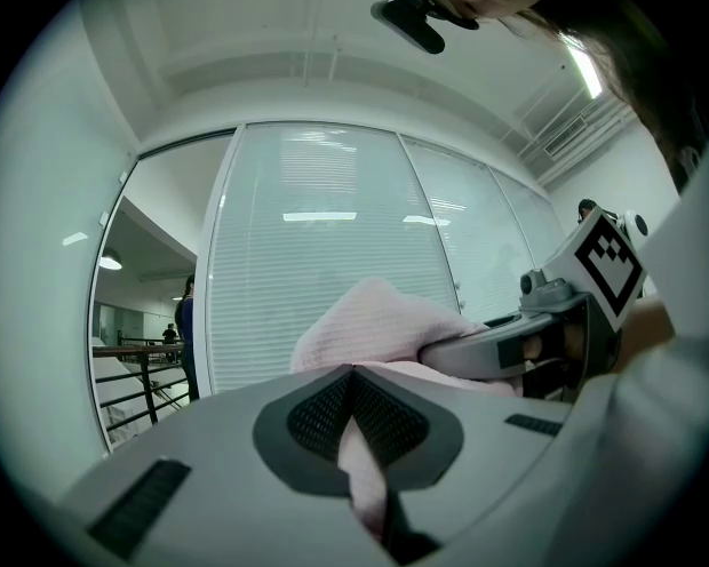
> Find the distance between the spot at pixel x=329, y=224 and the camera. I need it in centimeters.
72.0
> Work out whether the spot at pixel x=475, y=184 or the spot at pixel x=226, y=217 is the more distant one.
spot at pixel x=475, y=184
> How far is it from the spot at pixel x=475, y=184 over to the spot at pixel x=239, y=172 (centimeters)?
163.6
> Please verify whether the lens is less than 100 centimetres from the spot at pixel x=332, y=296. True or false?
true
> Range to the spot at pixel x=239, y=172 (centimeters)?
68.1
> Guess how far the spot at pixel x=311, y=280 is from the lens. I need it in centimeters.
64.5
